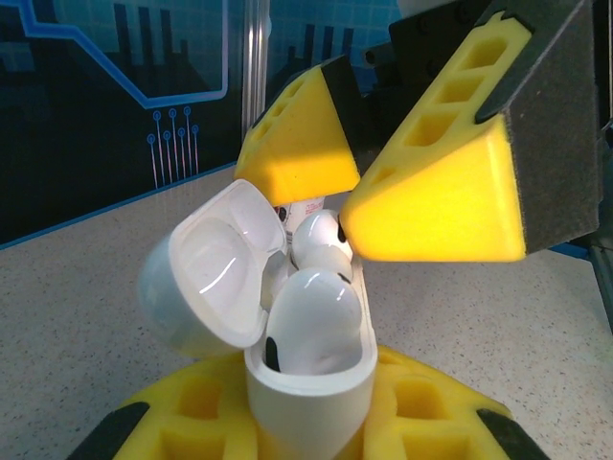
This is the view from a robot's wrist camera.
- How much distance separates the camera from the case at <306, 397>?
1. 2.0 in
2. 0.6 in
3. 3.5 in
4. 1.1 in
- 1. 2.0 in
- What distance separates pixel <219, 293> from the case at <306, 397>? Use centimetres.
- 2.0 cm.
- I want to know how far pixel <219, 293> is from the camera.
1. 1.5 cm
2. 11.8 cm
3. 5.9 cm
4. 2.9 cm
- 3. 5.9 cm
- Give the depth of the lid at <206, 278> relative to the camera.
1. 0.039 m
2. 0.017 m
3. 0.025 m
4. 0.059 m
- 4. 0.059 m
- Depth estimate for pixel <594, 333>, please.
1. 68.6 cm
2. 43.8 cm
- 2. 43.8 cm
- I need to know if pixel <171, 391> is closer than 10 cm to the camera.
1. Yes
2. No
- 1. Yes
